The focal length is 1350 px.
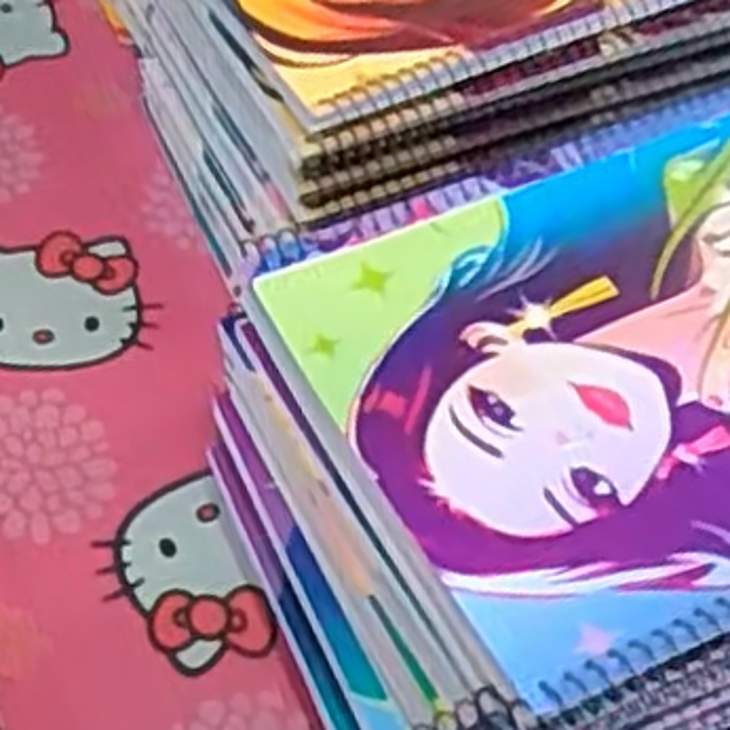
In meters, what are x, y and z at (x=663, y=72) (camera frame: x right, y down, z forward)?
(0.112, -0.111, 0.524)

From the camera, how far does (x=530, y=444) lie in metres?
0.362

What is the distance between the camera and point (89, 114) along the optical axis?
62.2 centimetres

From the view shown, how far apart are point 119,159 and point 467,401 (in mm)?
291

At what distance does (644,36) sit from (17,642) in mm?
314

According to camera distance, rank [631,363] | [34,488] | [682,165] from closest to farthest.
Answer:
[631,363], [682,165], [34,488]

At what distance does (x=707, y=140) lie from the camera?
43.8cm

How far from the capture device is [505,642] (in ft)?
1.061

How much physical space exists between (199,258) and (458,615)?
0.274m

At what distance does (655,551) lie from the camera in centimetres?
34.2

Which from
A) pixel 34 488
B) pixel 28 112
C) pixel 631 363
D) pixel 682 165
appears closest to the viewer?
pixel 631 363

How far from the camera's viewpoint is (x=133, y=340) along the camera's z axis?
0.537m

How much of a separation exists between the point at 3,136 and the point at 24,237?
2.63 inches

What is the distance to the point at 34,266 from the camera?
1.825ft

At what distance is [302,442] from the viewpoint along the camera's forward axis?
0.393 meters

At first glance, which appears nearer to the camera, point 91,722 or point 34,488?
point 91,722

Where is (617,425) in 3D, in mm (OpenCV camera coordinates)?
(67, 16, 368)

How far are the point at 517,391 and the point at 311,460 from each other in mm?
64

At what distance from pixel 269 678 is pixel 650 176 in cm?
20.4

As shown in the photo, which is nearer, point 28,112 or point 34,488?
point 34,488

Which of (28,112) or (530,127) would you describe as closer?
(530,127)

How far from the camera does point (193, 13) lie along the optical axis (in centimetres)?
51.9

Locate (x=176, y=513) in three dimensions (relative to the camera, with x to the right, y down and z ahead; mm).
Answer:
(-70, 55, 489)
